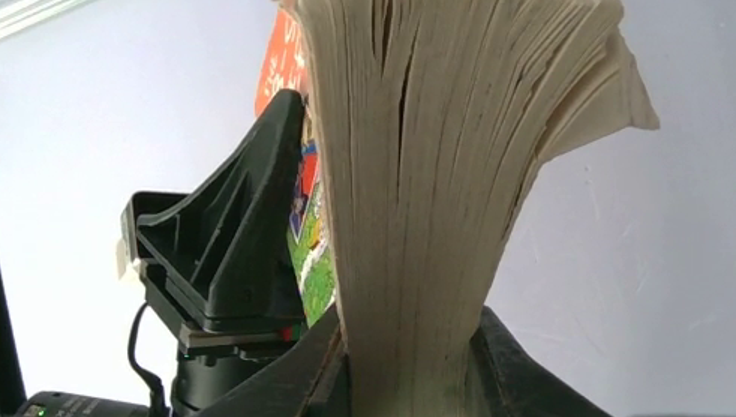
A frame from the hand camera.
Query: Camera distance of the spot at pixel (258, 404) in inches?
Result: approx. 3.4 in
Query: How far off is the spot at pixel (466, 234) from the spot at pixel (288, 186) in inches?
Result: approx. 5.3 in
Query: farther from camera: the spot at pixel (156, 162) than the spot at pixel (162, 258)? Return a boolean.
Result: true
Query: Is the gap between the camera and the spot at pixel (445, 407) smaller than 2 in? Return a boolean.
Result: false
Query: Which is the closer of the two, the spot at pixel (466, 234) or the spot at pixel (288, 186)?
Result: the spot at pixel (466, 234)
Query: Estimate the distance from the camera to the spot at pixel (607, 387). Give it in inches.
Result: approx. 25.8 in
